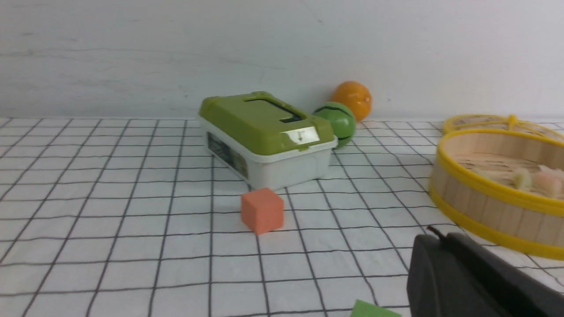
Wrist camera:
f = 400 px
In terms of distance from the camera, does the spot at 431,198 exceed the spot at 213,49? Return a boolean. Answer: False
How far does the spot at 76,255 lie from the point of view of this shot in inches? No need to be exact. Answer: 15 inches.
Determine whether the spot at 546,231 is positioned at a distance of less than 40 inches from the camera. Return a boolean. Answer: True
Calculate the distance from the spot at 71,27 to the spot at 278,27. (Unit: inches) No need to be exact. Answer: 13 inches.
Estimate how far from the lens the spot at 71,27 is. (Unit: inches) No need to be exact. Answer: 25 inches.
